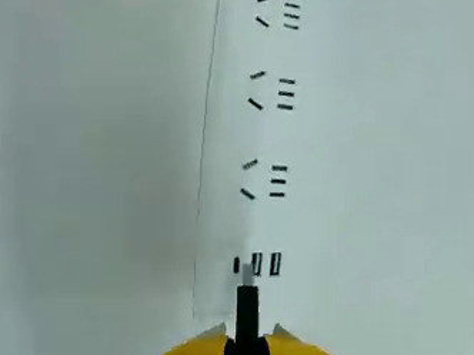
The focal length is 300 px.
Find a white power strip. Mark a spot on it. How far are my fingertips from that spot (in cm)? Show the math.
Where the fingertips would meet: at (268, 309), depth ≈ 12.8 cm
White power strip: at (273, 16), depth ≈ 13.0 cm
Ahead = object depth - fingertip depth = 13.0 - 12.8 = 0.2 cm
Right of the fingertips ≈ 0.3 cm
Down from the fingertips ≈ -13.9 cm
Straight-line distance = √(ahead² + right² + down²) = √(0.2² + 0.3² + (-13.9)²) = 13.9 cm
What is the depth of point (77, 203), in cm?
12.6
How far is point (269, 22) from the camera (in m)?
0.130
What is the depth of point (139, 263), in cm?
13.6
